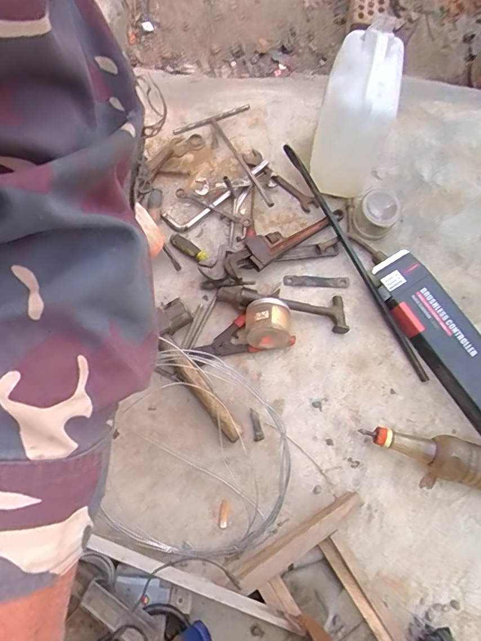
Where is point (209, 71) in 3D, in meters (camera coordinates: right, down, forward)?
(-0.089, -0.720, 1.244)

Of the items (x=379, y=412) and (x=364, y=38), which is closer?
(x=364, y=38)

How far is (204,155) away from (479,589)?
974mm

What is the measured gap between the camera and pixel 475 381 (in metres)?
0.756

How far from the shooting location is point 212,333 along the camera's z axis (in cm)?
84.8

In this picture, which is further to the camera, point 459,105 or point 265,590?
point 459,105

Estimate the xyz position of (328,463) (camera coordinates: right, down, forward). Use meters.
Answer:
(0.159, 0.258, 0.776)

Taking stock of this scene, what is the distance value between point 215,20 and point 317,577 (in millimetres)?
1441

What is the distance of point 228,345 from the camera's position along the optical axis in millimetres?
825

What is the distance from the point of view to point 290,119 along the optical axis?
3.122ft

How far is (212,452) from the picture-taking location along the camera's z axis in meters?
0.774

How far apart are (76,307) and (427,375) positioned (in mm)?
751

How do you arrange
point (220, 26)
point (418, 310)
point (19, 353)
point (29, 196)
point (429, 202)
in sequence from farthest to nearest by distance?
point (220, 26), point (429, 202), point (418, 310), point (19, 353), point (29, 196)

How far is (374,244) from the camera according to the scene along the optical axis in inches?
34.40

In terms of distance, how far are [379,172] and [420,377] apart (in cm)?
45.7

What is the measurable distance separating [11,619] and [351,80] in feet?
2.429

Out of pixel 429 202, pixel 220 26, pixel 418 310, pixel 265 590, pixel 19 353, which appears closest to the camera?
pixel 19 353

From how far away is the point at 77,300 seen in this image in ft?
0.602

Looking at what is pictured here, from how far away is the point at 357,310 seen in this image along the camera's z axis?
0.846 metres

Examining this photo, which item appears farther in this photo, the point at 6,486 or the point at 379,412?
the point at 379,412

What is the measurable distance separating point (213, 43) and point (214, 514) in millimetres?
1271

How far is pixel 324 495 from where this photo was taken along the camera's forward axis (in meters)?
0.752

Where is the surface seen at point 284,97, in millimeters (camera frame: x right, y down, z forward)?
(98, -503, 968)
